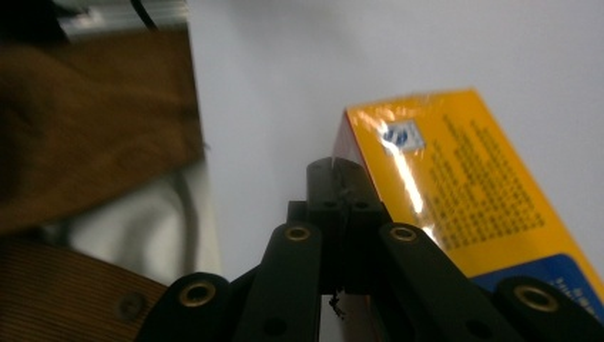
Q: Any box in view?
A: yep
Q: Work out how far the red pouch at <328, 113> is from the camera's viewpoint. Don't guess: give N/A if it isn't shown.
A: N/A
Q: What distance is the spot at pixel <446, 195> from the camera at?
A: around 93 millimeters
